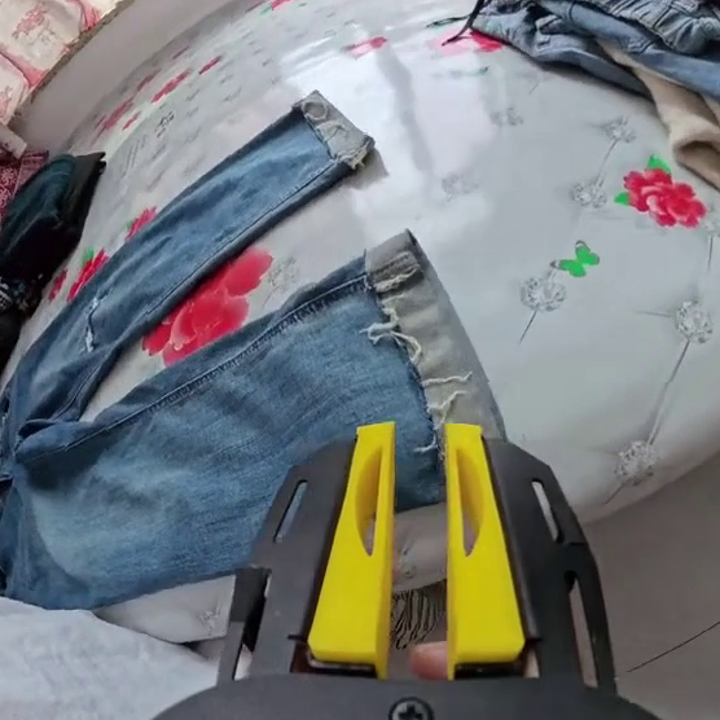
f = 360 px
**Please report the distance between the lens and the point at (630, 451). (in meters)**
0.277

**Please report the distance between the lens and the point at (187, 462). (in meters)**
0.435

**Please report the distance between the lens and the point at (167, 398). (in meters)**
0.481

